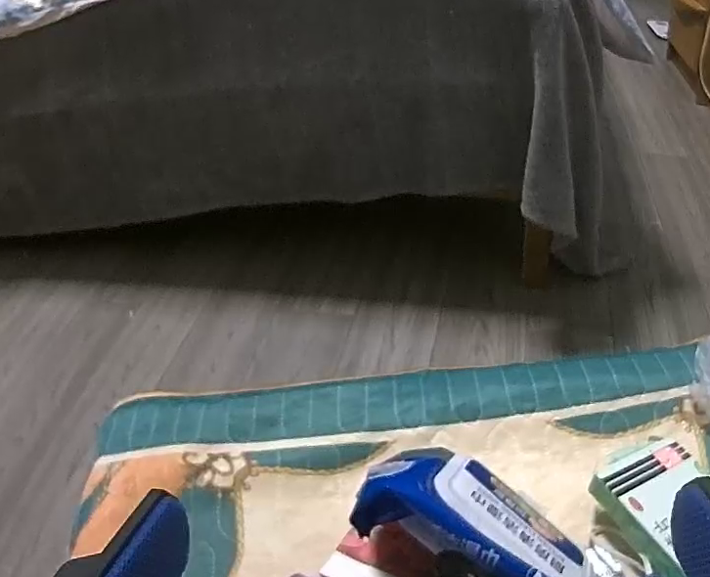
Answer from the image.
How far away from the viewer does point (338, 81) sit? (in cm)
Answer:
73.9 cm.
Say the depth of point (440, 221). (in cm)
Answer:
100.9 cm.
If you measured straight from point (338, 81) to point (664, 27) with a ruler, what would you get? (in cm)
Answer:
189.0 cm.
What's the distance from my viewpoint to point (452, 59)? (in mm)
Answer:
684 mm.
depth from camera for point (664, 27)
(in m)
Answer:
1.975 m.
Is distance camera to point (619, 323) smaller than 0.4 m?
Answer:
No.
